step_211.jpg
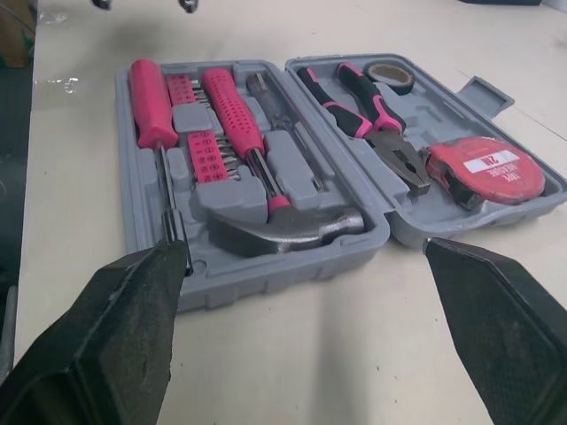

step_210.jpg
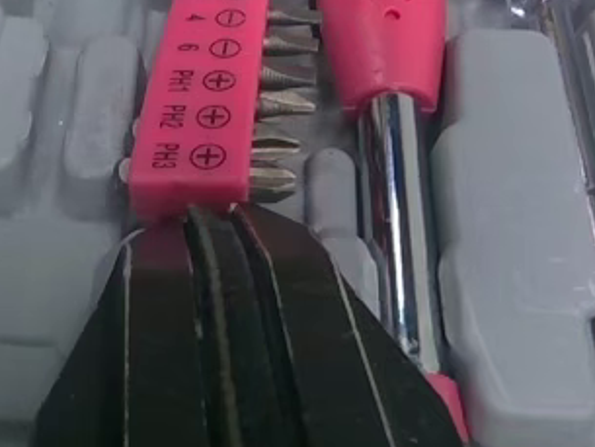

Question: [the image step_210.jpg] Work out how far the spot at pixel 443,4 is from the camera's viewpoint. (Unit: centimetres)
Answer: 13.0 centimetres

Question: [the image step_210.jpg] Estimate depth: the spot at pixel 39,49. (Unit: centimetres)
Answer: 11.5 centimetres

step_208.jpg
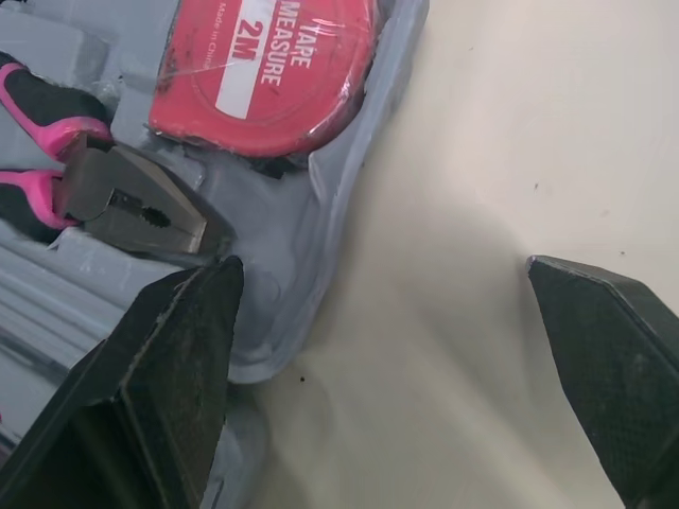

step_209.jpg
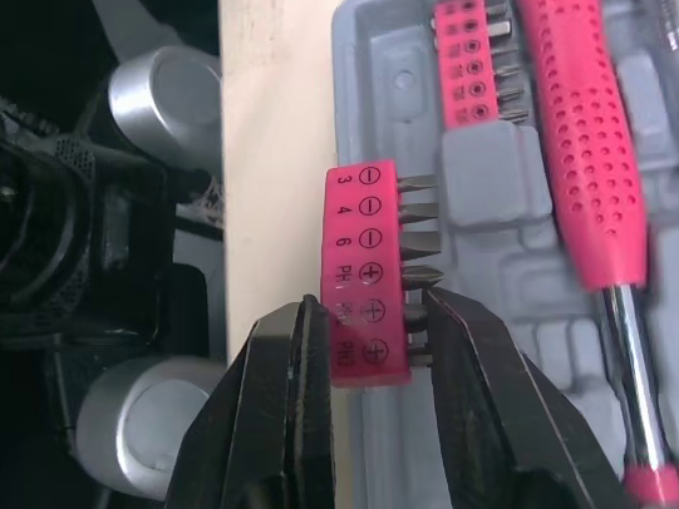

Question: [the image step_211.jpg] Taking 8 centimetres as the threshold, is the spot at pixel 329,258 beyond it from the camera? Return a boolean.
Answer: True

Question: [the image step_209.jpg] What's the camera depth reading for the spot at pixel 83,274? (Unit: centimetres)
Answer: 27.0 centimetres

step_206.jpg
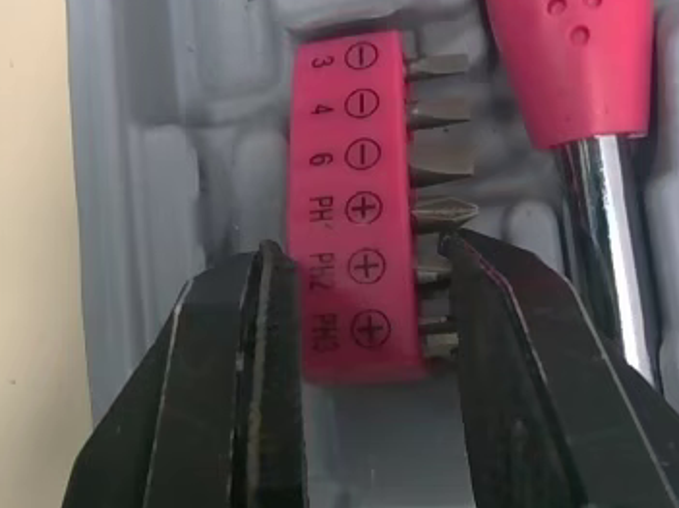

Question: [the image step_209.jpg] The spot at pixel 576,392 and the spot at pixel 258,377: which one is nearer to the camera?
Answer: The spot at pixel 258,377

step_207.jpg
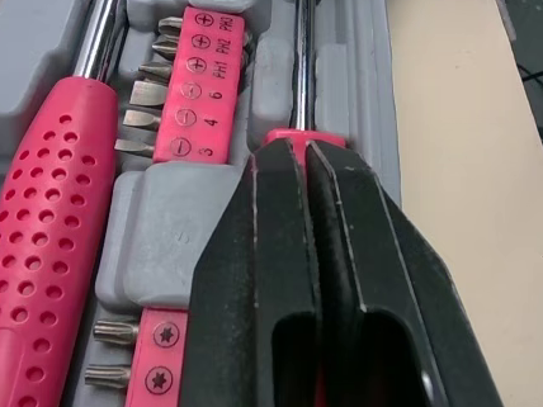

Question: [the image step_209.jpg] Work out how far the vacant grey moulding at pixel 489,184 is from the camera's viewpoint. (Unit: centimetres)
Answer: 13.7 centimetres

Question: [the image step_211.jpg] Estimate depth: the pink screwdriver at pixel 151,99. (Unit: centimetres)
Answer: 21.4 centimetres

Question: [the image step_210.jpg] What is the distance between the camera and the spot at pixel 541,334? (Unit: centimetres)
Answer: 10.7 centimetres

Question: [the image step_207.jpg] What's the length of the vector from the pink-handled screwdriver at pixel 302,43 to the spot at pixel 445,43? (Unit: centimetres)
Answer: 5.2 centimetres

